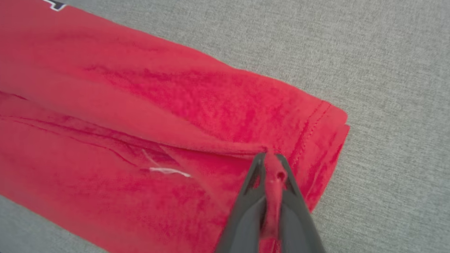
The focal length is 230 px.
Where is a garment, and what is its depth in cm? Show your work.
Pixel: (119, 127)
Edge pixels: (86, 238), (160, 38)
Size in the image = √((160 - 86)² + (238 - 38)²) = 213 px
Physical size ≈ 14.1 cm
Distance = focal length · physical size / size in the image = 230 · 14.1 / 213 = 15.2 cm
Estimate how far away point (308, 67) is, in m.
0.146
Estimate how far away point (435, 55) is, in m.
0.141
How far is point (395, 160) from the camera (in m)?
0.132
